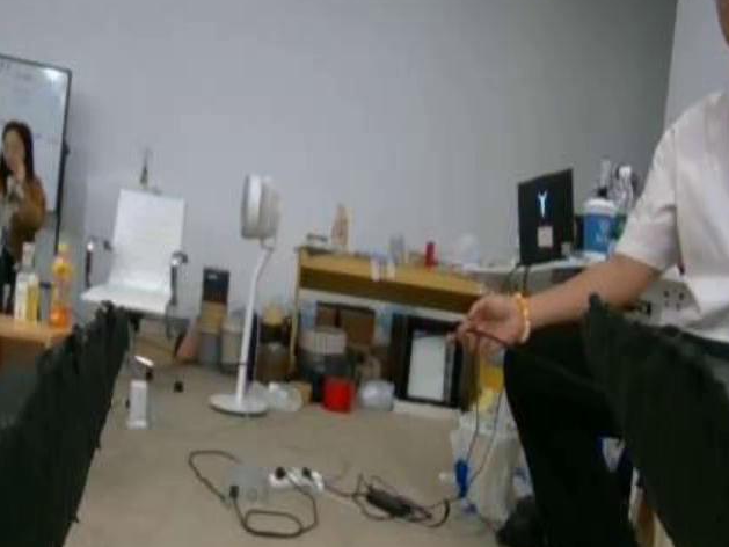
Input: Tell me the distance from the viewpoint to the spot at 384,246.
Output: About 484 centimetres.
Input: Tell me the distance from the viewpoint to the spot at 367,60.
Output: About 485 centimetres.
Input: Tell me the distance from the viewpoint to the spot at 364,224.
Output: About 482 centimetres.
Input: Tell me the distance from the viewpoint to the spot at 254,213.
Output: About 301 centimetres.
Input: Tell me the distance from the viewpoint to the spot at 380,245.
Output: About 484 centimetres.
Input: Tell me the distance from the viewpoint to the spot at 635,114.
Output: About 529 centimetres.
